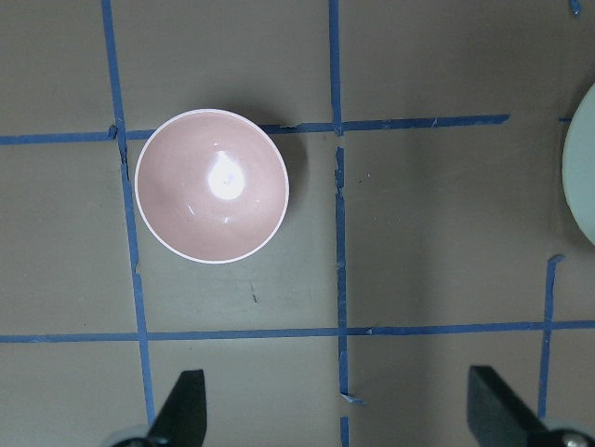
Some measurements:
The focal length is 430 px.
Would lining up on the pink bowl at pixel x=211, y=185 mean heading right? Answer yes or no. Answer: no
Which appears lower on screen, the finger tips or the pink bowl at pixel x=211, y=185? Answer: the finger tips
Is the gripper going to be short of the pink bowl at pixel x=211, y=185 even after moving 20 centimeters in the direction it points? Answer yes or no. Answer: yes
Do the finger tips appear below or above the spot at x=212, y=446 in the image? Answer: above
